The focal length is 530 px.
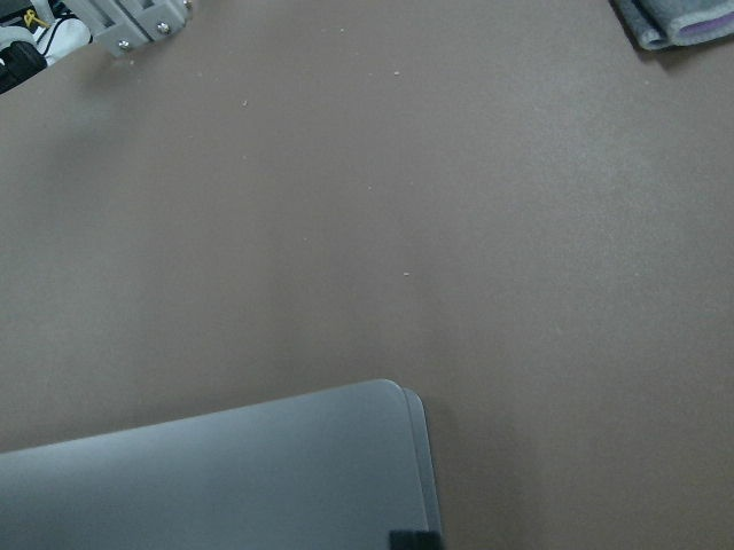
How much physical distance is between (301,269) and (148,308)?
0.094m

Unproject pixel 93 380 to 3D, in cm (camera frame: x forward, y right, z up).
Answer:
(29.0, -15.1, -5.9)

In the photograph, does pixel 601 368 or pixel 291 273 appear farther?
pixel 291 273

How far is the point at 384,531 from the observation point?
203mm

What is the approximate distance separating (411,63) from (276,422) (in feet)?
0.680

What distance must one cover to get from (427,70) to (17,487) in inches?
12.15

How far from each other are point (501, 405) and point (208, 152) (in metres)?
0.230

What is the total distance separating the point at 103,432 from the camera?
27.3 cm

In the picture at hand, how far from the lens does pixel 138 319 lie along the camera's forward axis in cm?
29.7

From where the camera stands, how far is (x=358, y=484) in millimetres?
213

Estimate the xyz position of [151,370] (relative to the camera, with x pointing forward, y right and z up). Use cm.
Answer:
(28.0, -11.4, -5.1)

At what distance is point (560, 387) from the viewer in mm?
209

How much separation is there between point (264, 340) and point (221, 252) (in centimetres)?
6.2

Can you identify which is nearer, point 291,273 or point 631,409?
point 631,409

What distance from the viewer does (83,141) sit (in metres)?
0.376

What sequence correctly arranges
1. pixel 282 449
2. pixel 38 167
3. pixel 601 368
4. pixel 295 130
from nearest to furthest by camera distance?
1. pixel 601 368
2. pixel 282 449
3. pixel 295 130
4. pixel 38 167

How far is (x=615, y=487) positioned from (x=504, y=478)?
0.039 metres

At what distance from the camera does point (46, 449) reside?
0.274m

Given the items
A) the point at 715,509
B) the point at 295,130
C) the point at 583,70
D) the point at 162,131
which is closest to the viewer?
the point at 715,509

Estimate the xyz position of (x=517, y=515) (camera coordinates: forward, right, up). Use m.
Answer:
(0.197, 0.056, -0.090)

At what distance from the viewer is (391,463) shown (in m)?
0.211

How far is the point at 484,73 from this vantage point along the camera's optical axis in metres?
0.281
